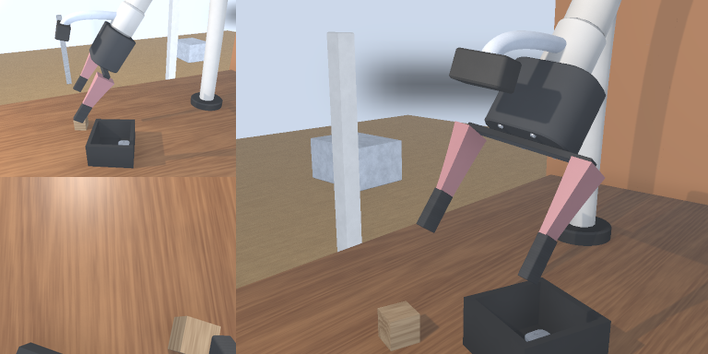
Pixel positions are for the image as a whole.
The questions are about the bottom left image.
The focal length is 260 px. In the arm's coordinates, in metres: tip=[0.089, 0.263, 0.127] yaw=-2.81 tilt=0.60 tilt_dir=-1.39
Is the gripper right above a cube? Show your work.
Cube: at (192, 336)
Where the gripper would land if it went straight down: (89, 337)
Error right in the picture ≈ 0.087 m
Error up in the picture ≈ 0.004 m
Picture right, in the arm's axes = (cos(yaw), sin(yaw)) = (cos(-2.81), sin(-2.81)) = (-0.946, -0.326)
Picture up, in the arm's axes = (-sin(yaw), cos(yaw)) = (0.326, -0.946)
Move = error right × picture right + error up × picture up = 0.087 × (-0.946, -0.326) + 0.004 × (0.326, -0.946) = (-0.081, -0.032) m
Goal = tip + move = (0.089, 0.263) + (-0.081, -0.032) = (0.008, 0.231) m
Length of the move = √((-0.081)² + (-0.032)²) = 0.087 m
Lined up (within 0.02 m)? 0.087 ≥ 0.02, so no
